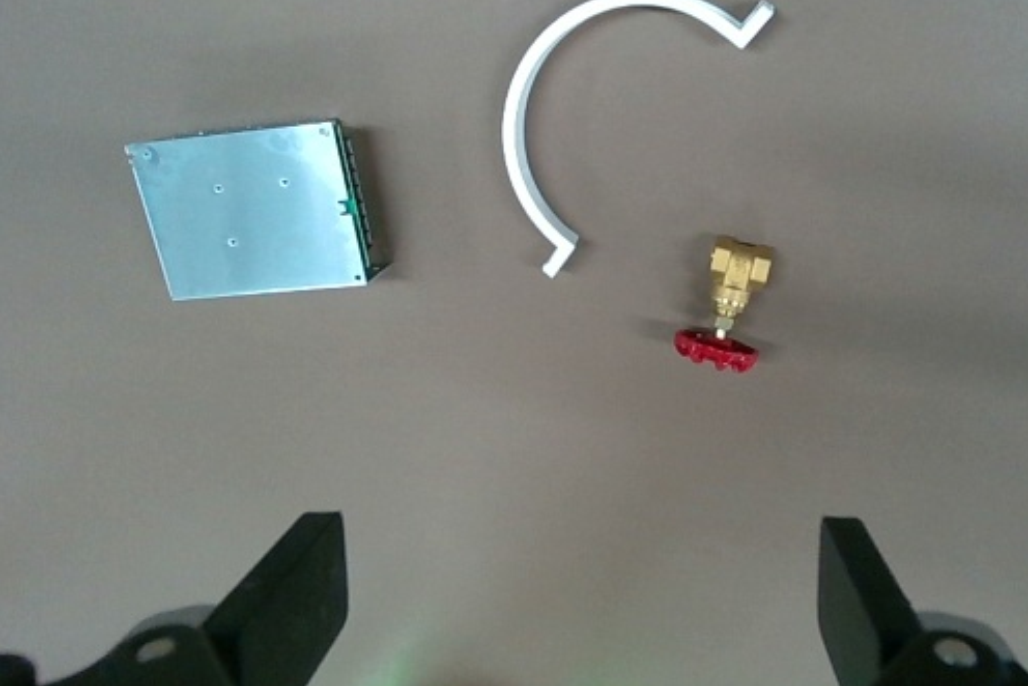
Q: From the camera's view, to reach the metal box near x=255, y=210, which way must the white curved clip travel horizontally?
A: Left.
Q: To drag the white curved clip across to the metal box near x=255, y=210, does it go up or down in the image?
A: Down.
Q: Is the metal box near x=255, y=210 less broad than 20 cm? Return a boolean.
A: True
